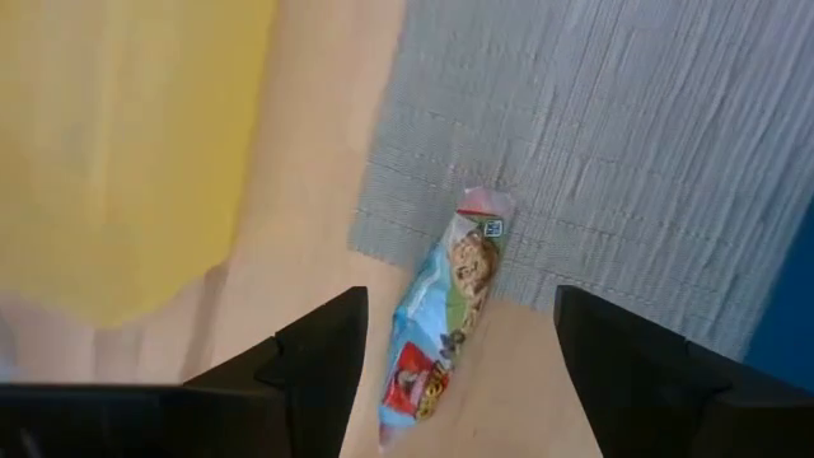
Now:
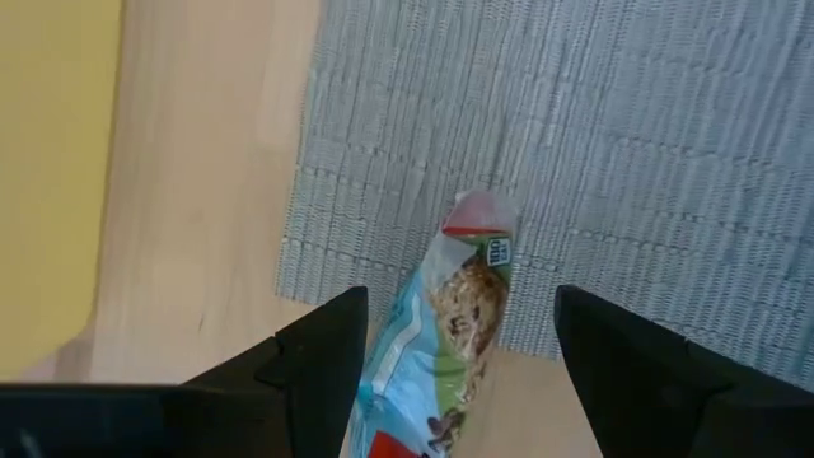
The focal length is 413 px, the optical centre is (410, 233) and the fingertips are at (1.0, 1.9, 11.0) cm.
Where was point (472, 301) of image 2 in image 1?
[473, 257]
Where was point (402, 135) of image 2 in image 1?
[440, 146]
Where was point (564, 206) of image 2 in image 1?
[547, 203]
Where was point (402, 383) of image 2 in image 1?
[425, 310]
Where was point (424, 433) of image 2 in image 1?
[437, 344]
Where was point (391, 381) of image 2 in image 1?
[418, 309]
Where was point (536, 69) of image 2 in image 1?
[534, 107]
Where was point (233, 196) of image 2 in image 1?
[324, 179]
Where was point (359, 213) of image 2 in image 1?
[407, 196]
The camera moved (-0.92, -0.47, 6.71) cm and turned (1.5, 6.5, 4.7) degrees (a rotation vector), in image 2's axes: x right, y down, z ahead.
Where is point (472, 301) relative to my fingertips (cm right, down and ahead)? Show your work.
Match in image 1: (473, 257)
Lens distortion: small
With the camera's turn undone = (473, 257) rotated by (-1.5, -6.5, -4.7) degrees = (428, 264)
Parallax in x = 428 - 472 = -44 px
Pixels from centre = 428 - 410 = 18 px
Depth = (focal length × move right - pixels from centre × move ahead) / parallax = (413 × (-0.92) - 18 × 6.71) / (-44) = (-379.96 - 120.78) / (-44) = -500.74 / (-44) = 11.4 cm
Right of the camera = (x - centre x) × depth / focal length = (472 - 410) × 11.4 / 413 = 1.7 cm
Down from the camera = (y - centre y) × depth / focal length = (301 - 233) × 11.4 / 413 = 1.9 cm
From the fingertips = (right, down, depth) - fingertips = (1.7, 1.9, 11.4) - (1.0, 1.9, 11.0) = (0.7, 0.0, 0.4) cm
Between the fingers? yes
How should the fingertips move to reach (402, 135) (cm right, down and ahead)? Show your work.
Match in image 1: (440, 146)
Lens distortion: small
With the camera's turn undone = (440, 146) rotated by (-1.5, -6.5, -4.7) degrees = (386, 157)
Parallax in y = 157 - 135 = 22 px
Pixels from centre = 157 - 233 = -76 px
Depth = (focal length × move down - pixels from centre × move ahead) / parallax = (413 × (-0.47) - (-76) × 6.71) / 22 = (-194.11 - (-509.96)) / 22 = 315.85 / 22 = 14.4 cm
Right of the camera = (x - centre x) × depth / focal length = (402 - 410) × 14.4 / 413 = -0.3 cm
Down from the camera = (y - centre y) × depth / focal length = (135 - 233) × 14.4 / 413 = -3.4 cm
From the fingertips = (right, down, depth) - fingertips = (-0.3, -3.4, 14.4) - (1.0, 1.9, 11.0) = (-1.3, -5.3, 3.4) cm
Between the fingers? no
